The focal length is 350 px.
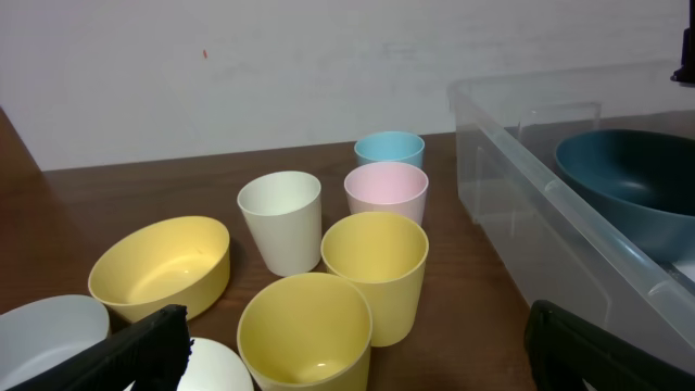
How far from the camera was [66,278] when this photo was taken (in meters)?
0.376

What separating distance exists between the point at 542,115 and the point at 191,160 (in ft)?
1.767

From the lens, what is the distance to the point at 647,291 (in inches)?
5.38

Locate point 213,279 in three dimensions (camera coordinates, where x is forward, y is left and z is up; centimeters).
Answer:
(30.6, 12.0, -7.3)

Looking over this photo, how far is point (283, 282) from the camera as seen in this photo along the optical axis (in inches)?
8.96

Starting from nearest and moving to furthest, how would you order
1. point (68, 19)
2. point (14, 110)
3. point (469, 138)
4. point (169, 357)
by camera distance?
point (169, 357), point (469, 138), point (68, 19), point (14, 110)

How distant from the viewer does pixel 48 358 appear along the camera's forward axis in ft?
0.942

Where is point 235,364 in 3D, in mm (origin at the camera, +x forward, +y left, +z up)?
(221, 73, -106)

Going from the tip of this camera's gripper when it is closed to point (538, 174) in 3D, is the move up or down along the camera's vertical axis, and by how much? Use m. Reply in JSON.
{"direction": "up", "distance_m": 0.047}

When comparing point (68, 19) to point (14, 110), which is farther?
point (14, 110)

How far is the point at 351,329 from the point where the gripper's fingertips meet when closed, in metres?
0.149

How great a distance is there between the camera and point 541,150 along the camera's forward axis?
42.9 cm

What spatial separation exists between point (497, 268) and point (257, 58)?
447 mm

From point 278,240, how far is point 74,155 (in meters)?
0.533

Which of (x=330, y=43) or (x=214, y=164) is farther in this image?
(x=214, y=164)

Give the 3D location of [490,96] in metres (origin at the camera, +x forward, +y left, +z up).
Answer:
(0.394, -0.157, 0.113)

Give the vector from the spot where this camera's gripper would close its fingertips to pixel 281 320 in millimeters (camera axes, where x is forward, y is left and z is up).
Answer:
(138, 45, -49)

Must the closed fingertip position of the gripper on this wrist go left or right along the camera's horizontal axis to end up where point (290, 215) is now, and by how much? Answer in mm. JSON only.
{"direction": "left", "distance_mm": 49}

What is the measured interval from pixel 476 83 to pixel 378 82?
0.204 metres

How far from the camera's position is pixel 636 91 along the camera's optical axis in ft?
1.297

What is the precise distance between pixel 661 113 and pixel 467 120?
0.274 meters

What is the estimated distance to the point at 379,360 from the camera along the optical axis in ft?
0.865

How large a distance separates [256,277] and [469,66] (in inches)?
17.67

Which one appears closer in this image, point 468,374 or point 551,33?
point 468,374

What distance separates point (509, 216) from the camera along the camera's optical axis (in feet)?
0.946

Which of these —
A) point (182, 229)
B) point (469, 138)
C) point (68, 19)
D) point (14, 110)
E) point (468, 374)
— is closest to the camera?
point (468, 374)

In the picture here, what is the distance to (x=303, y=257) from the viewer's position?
1.096 ft
